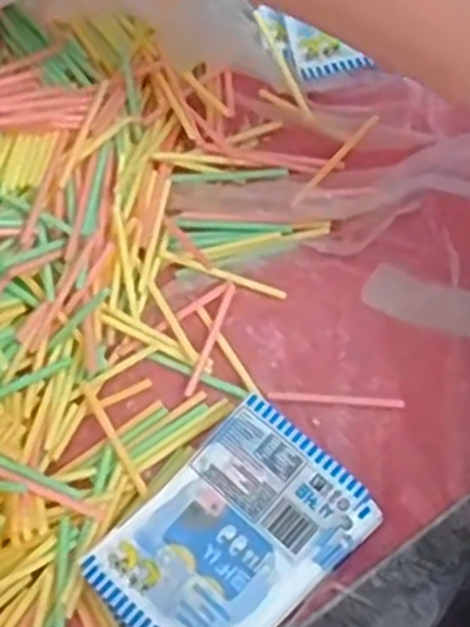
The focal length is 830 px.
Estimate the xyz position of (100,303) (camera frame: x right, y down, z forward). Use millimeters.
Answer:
(-62, -4, 387)

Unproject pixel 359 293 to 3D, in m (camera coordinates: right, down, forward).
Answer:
(0.061, -0.010, 0.400)

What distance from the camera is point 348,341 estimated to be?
390 millimetres

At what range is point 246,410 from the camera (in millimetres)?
363

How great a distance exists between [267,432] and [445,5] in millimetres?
184

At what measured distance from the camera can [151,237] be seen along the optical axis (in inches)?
15.95

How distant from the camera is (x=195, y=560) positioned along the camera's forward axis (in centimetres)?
34.4

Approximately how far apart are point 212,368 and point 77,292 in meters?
0.071

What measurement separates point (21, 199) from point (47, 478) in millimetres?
129

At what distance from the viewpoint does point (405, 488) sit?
356 mm

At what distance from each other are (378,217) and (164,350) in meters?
0.118

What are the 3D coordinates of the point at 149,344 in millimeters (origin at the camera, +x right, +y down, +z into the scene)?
(-40, 14, 390)

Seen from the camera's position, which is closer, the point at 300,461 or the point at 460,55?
the point at 460,55

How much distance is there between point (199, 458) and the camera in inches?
14.03

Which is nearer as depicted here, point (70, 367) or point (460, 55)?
point (460, 55)

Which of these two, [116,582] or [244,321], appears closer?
[116,582]

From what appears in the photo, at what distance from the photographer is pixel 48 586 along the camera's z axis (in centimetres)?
34.7

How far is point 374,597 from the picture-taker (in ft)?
1.087

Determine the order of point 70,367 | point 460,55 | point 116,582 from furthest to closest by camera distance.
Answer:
point 70,367 → point 116,582 → point 460,55

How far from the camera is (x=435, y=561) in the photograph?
338mm

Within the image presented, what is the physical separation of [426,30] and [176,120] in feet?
0.548

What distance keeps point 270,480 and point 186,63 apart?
23.0 cm

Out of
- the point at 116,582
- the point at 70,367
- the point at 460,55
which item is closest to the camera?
the point at 460,55
